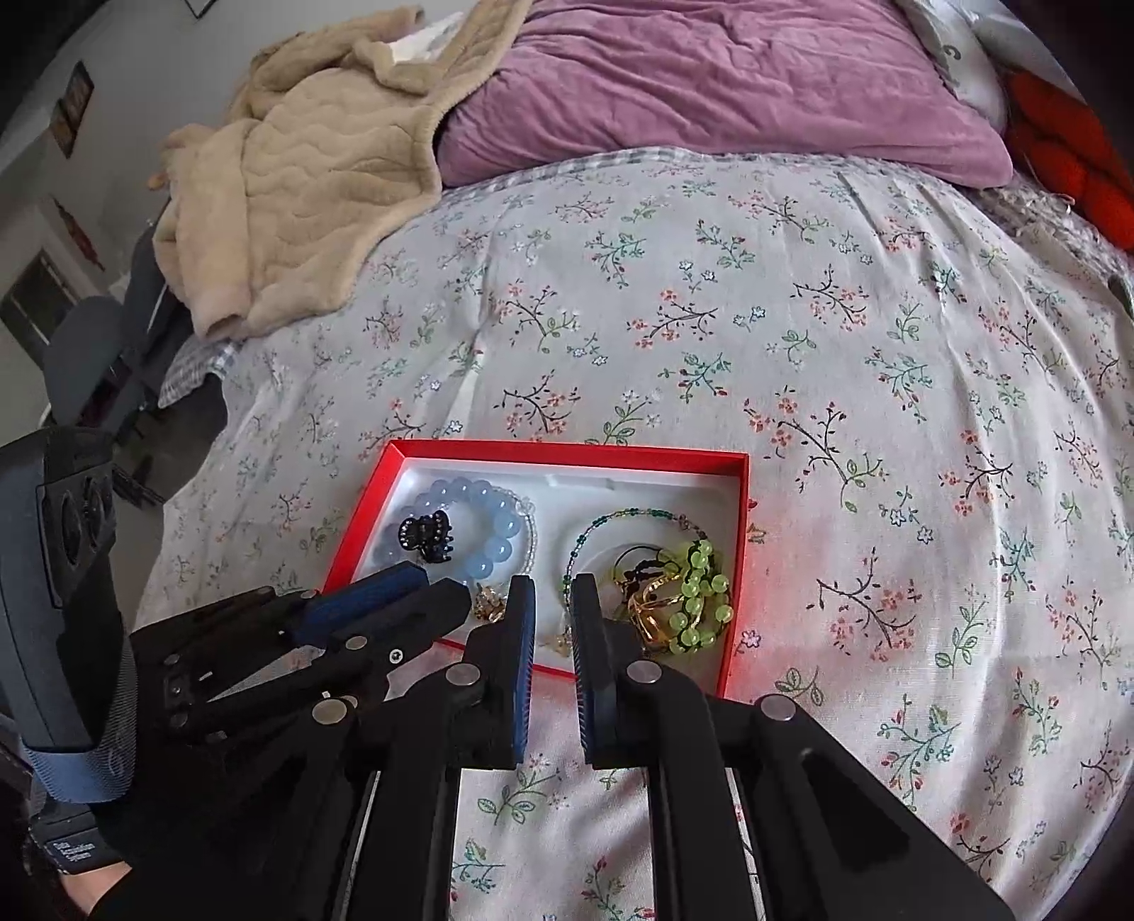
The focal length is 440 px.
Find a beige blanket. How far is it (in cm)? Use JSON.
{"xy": [320, 161], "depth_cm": 52.5}
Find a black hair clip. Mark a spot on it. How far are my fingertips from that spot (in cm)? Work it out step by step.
Where the fingertips would meet: pixel (558, 597), depth ≈ 12.9 cm
Black hair clip: pixel (427, 535), depth ≈ 19.2 cm
Ahead = object depth - fingertip depth = 19.2 - 12.9 = 6.3 cm
Right of the fingertips ≈ -5.9 cm
Down from the fingertips ≈ -1.0 cm
Total distance = √(ahead² + right² + down²) = √(6.3² + (-5.9)² + (-1.0)²) = 8.7 cm
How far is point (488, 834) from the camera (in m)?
0.153
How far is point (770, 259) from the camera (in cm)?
25.7
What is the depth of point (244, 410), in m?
0.522
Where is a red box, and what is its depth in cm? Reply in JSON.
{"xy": [730, 465], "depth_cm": 16.3}
